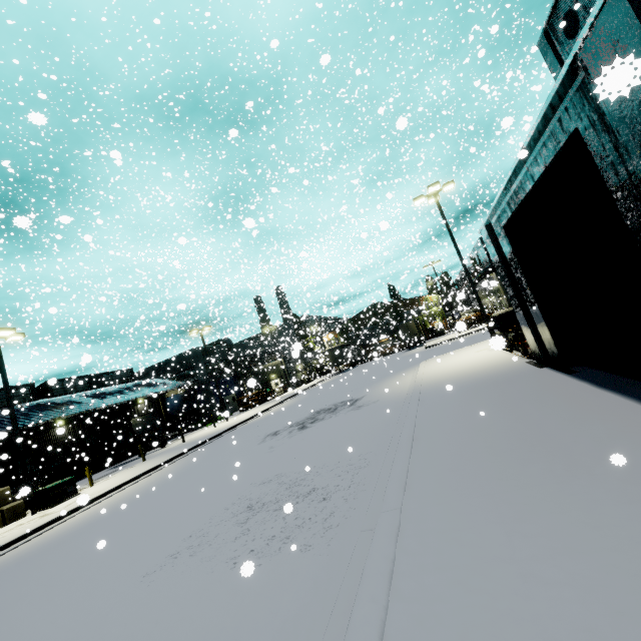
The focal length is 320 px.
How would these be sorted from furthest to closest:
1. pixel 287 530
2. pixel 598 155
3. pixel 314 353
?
pixel 314 353 → pixel 287 530 → pixel 598 155

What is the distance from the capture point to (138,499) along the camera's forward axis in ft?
42.0

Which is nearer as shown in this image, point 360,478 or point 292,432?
point 360,478

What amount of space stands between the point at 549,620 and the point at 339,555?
285cm

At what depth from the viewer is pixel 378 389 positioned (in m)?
19.7

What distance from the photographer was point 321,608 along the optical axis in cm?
372

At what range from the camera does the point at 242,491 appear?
359 inches

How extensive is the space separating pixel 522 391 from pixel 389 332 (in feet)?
182

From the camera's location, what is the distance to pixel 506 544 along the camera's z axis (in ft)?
10.9

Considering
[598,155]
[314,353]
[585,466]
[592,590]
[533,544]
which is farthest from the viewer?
[314,353]

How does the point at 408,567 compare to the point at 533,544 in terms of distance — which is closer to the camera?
the point at 533,544

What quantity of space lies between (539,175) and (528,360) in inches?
299

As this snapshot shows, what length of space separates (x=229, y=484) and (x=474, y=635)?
9219 millimetres

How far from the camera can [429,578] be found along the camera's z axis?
323 centimetres

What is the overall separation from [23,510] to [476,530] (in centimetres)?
2556

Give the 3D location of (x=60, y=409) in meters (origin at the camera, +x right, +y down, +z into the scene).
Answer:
(-24.00, 8.18, 29.59)

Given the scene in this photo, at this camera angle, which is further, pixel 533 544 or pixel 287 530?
pixel 287 530

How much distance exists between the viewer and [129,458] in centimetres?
3184

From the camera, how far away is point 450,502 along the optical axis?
4438mm

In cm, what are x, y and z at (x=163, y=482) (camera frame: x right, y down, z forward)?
(-705, 728, 1442)

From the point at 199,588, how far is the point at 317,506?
237cm

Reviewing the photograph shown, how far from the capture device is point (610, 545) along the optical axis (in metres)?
2.88

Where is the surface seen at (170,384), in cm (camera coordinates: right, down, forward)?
(-1956, 831, 4188)
